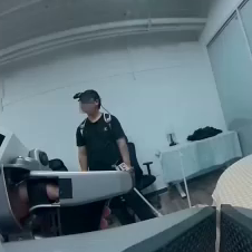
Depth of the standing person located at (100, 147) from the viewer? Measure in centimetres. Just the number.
183.7
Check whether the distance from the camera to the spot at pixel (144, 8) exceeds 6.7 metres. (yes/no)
No
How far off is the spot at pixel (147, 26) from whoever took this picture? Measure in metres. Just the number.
2.518
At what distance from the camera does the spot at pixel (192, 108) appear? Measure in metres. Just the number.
2.735
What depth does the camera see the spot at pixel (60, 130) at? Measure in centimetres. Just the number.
312.3
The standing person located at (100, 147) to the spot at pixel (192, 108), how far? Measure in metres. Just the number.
1.695
